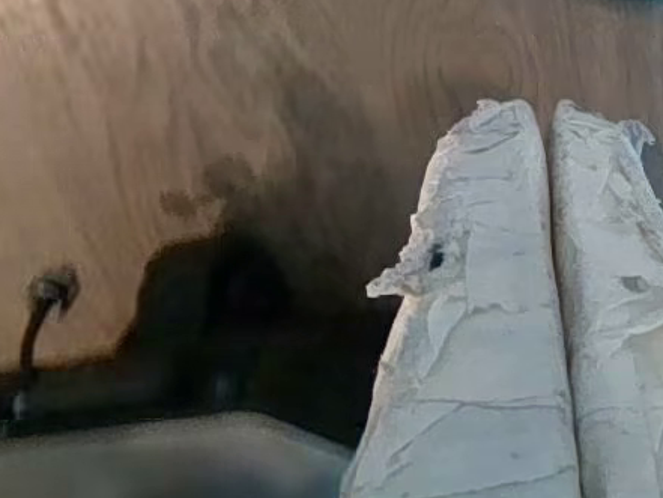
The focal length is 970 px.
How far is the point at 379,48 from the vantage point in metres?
0.671

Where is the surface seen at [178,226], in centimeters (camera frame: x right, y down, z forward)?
(-11.8, -1.9, 79.4)

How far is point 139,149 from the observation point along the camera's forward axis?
2.507ft

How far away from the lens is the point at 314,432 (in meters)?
0.520

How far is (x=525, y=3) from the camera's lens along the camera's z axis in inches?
24.69

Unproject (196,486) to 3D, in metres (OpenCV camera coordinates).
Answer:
(-0.072, 0.129, 0.555)

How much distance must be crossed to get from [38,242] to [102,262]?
5.6 centimetres

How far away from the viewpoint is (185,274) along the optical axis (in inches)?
27.66

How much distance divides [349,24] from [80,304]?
35.7cm

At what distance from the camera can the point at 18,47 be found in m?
0.742

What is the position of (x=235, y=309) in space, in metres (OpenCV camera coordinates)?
(-0.063, 0.040, 0.684)

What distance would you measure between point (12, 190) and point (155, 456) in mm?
345

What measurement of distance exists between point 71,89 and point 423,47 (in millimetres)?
271

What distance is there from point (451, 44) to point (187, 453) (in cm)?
31.7

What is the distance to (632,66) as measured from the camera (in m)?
0.635

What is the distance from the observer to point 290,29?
2.233ft

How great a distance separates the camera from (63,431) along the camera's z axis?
57.7cm

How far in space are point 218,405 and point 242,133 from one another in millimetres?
257
